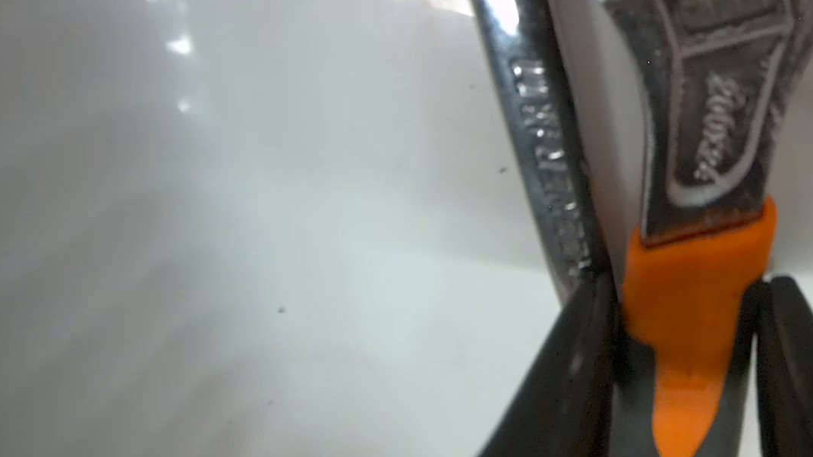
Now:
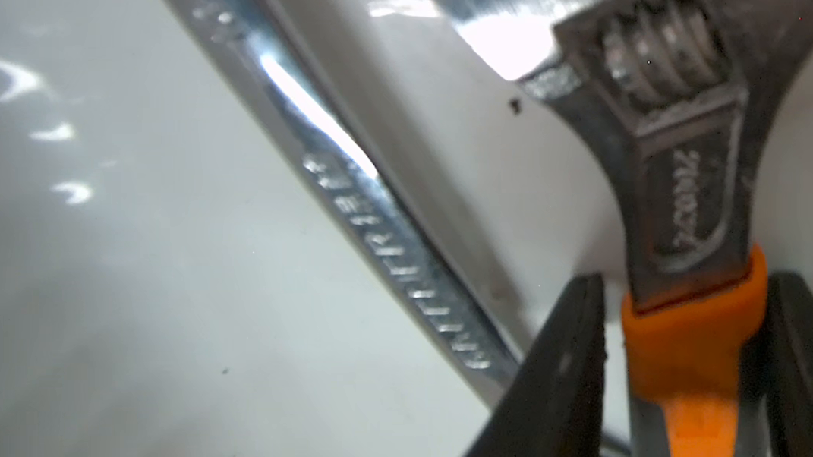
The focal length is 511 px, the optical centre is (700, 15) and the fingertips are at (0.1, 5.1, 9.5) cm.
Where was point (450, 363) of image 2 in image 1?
[556, 286]
